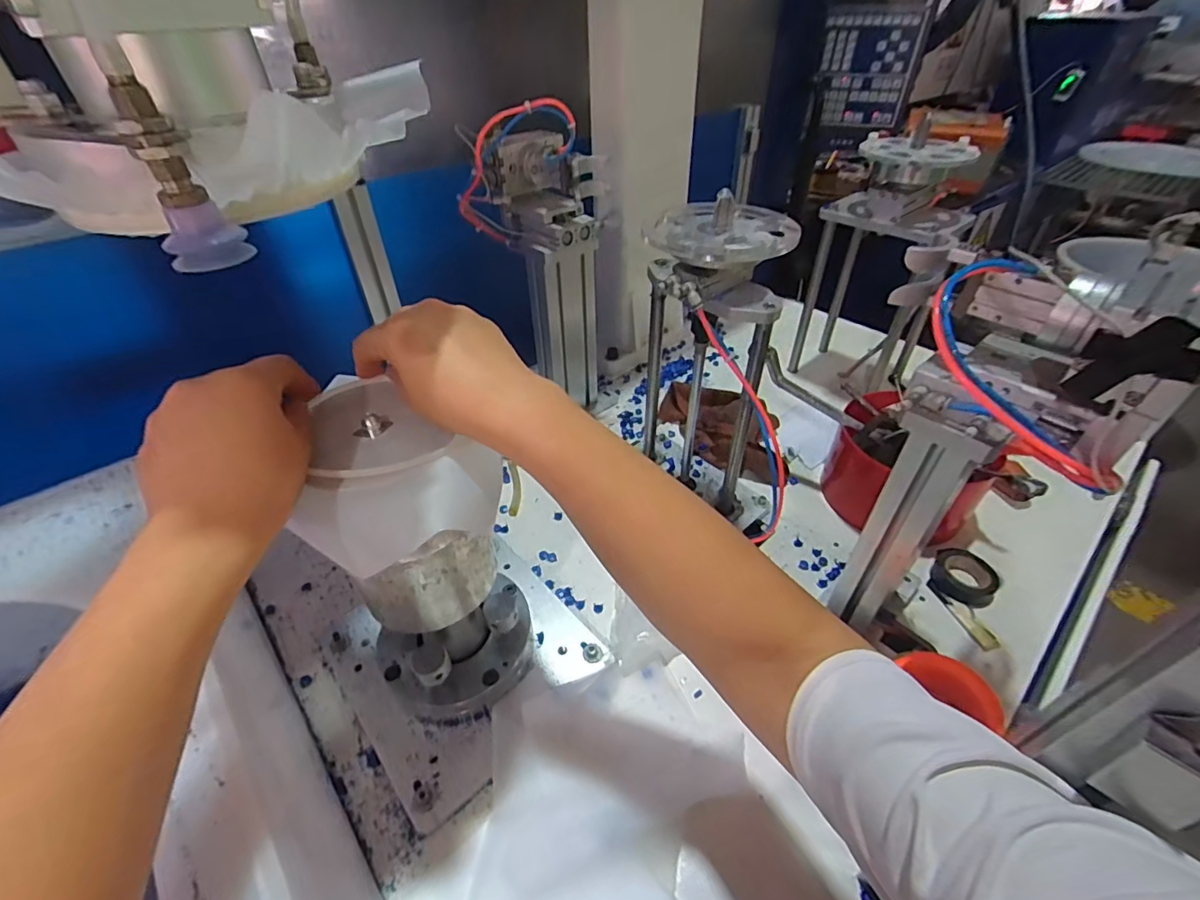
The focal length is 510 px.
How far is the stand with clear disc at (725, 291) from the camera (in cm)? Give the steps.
Endpoints: (772, 210), (754, 542)
Physical size ≈ 36.5 cm
Size in pixels = √((772 - 754)² + (542 - 210)²) = 332 px
Distance from the camera = focal length × physical size / size in pixels = 510 × 36.5 / 332 = 56.1 cm
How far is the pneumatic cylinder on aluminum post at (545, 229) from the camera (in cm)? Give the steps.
Endpoints: (553, 98), (547, 379)
Physical size ≈ 37.3 cm
Size in pixels = √((553 - 547)² + (379 - 98)²) = 281 px
Distance from the camera = focal length × physical size / size in pixels = 510 × 37.3 / 281 = 67.7 cm
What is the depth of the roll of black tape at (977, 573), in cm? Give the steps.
Endpoints: (932, 564), (998, 590)
Physical size ≈ 8.1 cm
Size in pixels = √((998 - 932)² + (590 - 564)²) = 71 px
Distance from the camera = focal length × physical size / size in pixels = 510 × 8.1 / 71 = 58.2 cm
